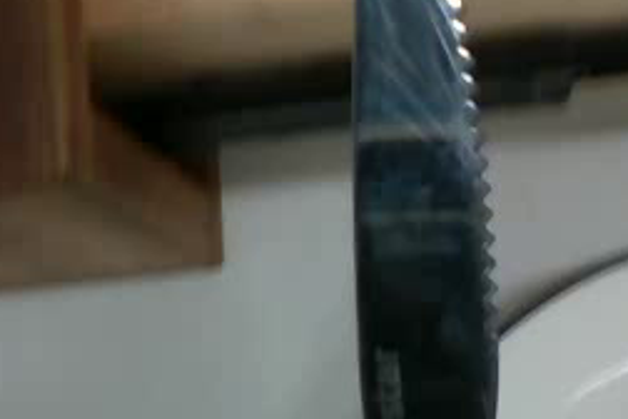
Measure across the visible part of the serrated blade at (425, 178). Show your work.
Real size: about 1.4 cm
Edges: (357, 181), (482, 176)
Size in pixels = sqrt((482 - 357)^2 + (181 - 176)^2) = 125 px
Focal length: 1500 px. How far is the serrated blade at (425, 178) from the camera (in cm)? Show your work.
Depth = focal length * real size / size in pixels = 1500 * 1.4 / 125 = 16.8 cm
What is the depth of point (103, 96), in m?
0.296
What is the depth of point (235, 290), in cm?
38.5
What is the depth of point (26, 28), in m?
0.251
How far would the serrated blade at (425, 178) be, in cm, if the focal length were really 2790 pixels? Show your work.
Depth = focal length * real size / size in pixels = 2790 * 1.4 / 125 = 31.2 cm
